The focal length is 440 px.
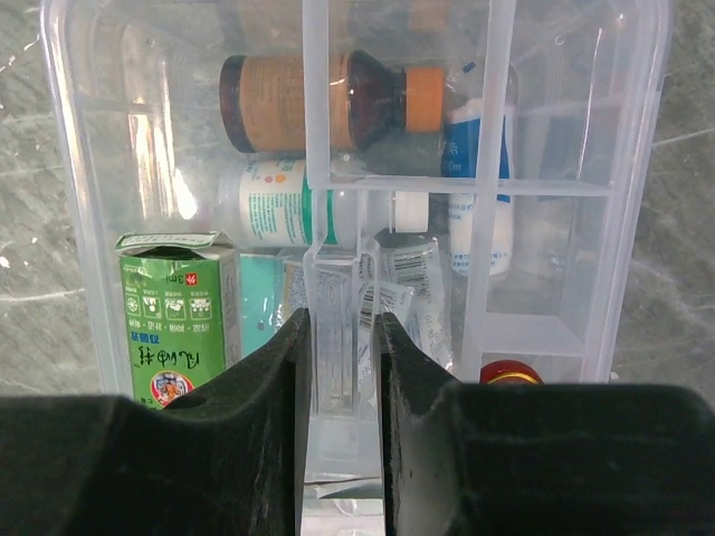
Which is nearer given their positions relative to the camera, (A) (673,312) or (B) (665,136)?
(B) (665,136)

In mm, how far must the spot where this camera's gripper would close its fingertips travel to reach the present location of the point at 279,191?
83

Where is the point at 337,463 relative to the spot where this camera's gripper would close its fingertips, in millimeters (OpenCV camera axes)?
(-7, 54, 7)

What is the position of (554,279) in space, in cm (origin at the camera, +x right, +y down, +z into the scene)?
(10.7, 0.8, 24.8)

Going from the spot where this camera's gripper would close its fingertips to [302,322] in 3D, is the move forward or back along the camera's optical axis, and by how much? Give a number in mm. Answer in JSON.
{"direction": "back", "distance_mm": 22}

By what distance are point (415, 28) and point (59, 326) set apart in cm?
28.8

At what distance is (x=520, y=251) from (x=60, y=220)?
10.88 inches

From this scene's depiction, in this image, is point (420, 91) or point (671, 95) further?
point (671, 95)

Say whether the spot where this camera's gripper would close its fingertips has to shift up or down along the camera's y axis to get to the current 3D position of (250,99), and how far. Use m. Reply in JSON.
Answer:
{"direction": "up", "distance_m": 0.089}

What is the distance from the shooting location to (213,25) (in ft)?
0.75

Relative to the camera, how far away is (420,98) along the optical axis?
0.19 meters

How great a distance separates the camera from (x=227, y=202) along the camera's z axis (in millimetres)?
209

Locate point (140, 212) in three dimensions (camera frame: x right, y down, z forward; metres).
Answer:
(-0.135, -0.031, 0.262)

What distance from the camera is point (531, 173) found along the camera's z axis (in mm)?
233

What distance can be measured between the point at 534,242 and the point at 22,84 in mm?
302

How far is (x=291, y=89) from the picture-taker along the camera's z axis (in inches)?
7.44

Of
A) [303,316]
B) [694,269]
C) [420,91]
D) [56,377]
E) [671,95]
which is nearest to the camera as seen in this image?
[303,316]

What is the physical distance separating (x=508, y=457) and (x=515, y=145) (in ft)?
0.73

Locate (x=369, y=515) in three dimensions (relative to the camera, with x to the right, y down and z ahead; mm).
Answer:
(1, 95, 165)

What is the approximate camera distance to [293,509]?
0.10m

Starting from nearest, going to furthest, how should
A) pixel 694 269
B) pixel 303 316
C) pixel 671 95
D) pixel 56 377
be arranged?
1. pixel 303 316
2. pixel 671 95
3. pixel 694 269
4. pixel 56 377

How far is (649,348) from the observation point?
0.835 feet

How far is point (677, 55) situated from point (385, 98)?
0.15 metres

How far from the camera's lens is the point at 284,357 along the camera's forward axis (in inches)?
3.88

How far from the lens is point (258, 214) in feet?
0.68

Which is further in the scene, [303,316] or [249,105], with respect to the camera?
[249,105]
